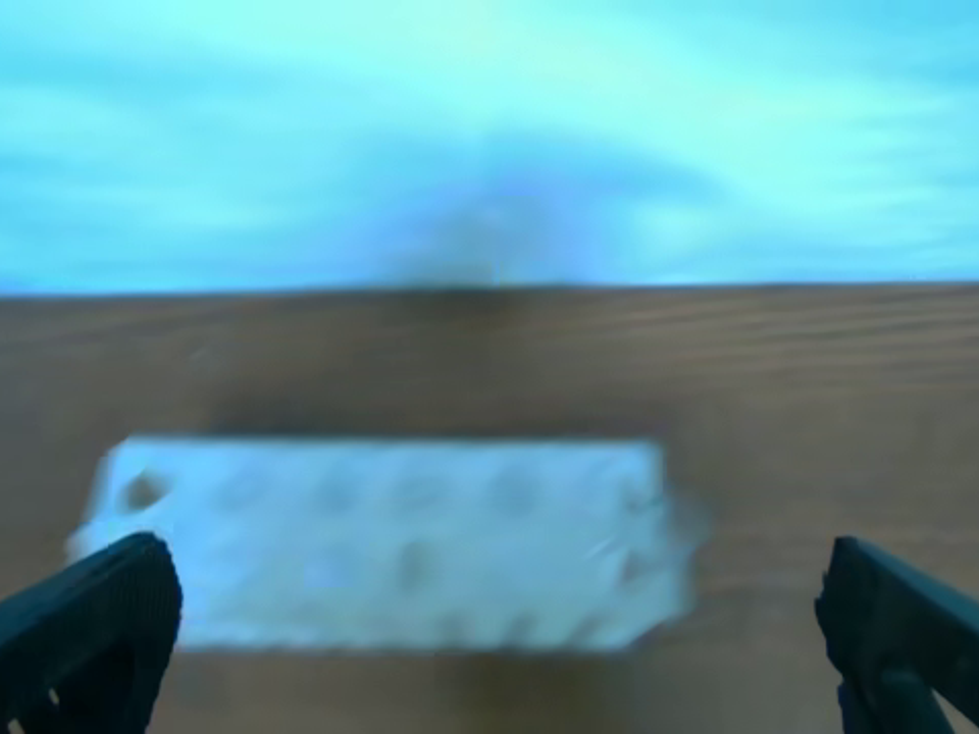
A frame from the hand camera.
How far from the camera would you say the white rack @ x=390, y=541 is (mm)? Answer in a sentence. The white rack @ x=390, y=541 sits 203 mm from the camera.
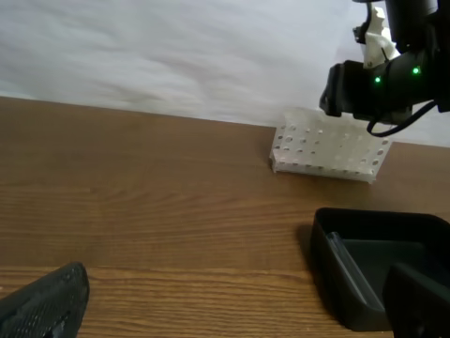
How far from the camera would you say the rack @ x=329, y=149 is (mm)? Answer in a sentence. The rack @ x=329, y=149 sits 483 mm from the camera.
